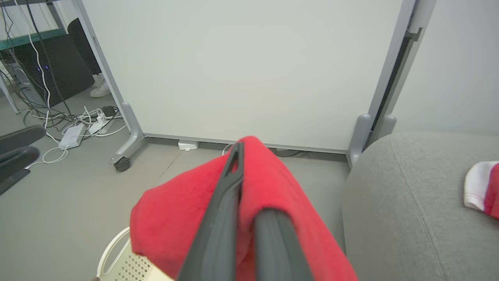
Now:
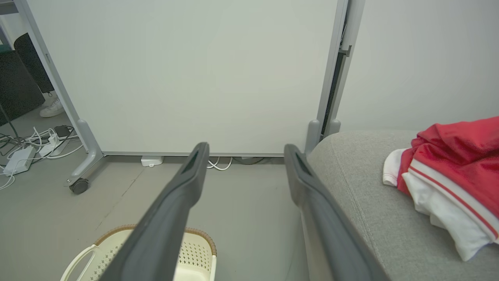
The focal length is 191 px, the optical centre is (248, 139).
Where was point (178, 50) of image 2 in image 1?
[219, 32]
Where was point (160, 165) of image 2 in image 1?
[195, 150]
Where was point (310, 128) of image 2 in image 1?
[358, 123]
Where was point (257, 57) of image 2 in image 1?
[305, 40]
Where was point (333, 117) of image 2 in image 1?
[388, 112]
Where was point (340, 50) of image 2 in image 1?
[407, 34]
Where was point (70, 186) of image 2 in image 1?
[114, 164]
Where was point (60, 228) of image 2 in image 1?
[104, 202]
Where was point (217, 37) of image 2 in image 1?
[262, 18]
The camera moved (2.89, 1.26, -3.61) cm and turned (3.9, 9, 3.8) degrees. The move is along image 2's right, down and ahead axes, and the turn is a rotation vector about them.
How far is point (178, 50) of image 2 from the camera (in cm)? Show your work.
Same point in image 1: (219, 32)
Lens distortion: small
Corrected for the turn = (219, 32) rotated by (-3.9, -9, -3.8) degrees = (182, 48)
Parallax in x = 182 − 178 = 4 px, too small to triangulate
Estimated depth ≈ 61.3 cm
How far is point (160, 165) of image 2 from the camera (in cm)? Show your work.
Same point in image 1: (195, 150)
Lens distortion: small
Corrected for the turn = (195, 150) rotated by (-3.9, -9, -3.8) degrees = (162, 169)
Parallax in y = 169 − 165 = 4 px, too small to triangulate
Estimated depth ≈ 89.3 cm
